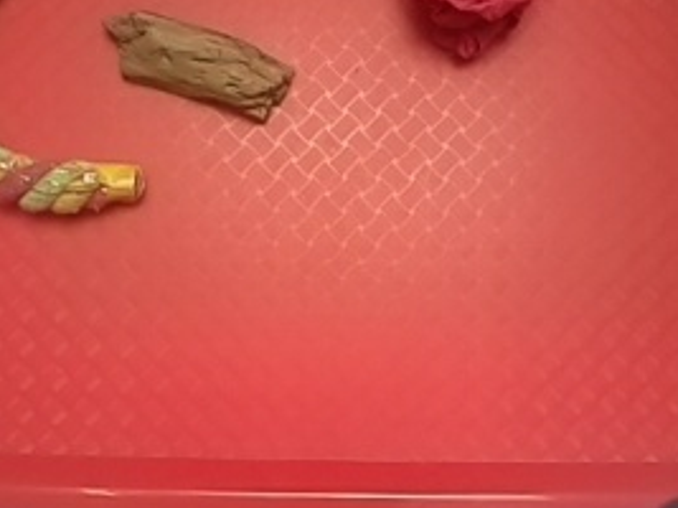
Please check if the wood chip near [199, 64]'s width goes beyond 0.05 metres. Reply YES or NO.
NO
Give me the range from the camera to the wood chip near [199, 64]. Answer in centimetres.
It's about 27.8 centimetres away.
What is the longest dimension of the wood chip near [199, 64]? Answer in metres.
0.066 metres end to end.
